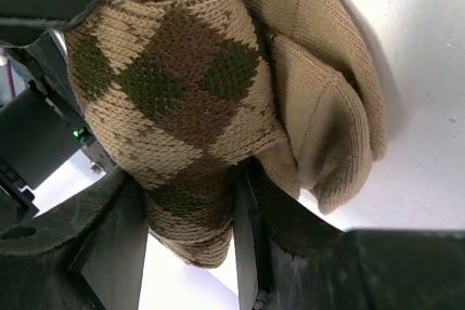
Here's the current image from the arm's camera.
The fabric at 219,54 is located 6.3 cm from the end effector's fingertips.
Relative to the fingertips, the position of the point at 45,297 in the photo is lower.
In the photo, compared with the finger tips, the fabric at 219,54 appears higher.
